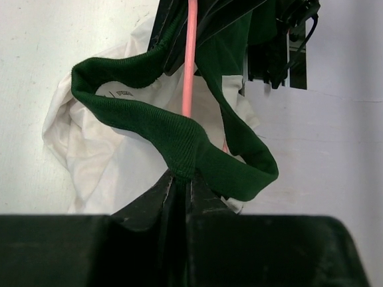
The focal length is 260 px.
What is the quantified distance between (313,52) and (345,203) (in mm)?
284

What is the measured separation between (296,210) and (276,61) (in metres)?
0.259

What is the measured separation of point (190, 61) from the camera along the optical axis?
5.10 inches

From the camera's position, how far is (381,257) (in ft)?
1.447

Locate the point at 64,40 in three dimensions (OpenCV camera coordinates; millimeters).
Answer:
(-203, -165, 416)

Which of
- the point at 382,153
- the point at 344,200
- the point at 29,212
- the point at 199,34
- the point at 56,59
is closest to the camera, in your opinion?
the point at 199,34

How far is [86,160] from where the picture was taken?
366mm

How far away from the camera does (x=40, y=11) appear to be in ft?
1.369

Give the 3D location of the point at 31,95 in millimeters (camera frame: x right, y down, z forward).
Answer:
(-242, -73, 394)

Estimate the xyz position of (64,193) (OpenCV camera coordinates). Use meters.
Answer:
(-0.185, 0.073, 0.378)

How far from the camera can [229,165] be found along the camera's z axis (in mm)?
167

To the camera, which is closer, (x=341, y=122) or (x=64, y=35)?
(x=64, y=35)

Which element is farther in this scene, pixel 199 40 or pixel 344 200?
pixel 344 200

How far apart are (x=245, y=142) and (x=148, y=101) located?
0.293ft

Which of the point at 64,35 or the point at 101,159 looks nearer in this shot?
the point at 101,159

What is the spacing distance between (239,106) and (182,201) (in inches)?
13.38

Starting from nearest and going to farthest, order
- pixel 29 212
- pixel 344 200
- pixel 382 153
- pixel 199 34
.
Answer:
pixel 199 34, pixel 29 212, pixel 344 200, pixel 382 153

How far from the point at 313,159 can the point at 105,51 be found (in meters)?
0.393

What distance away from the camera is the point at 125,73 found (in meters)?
0.138

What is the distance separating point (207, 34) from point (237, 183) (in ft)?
0.319

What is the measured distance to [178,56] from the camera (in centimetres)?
14.0

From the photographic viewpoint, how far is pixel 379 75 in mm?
507

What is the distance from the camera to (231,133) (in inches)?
7.95
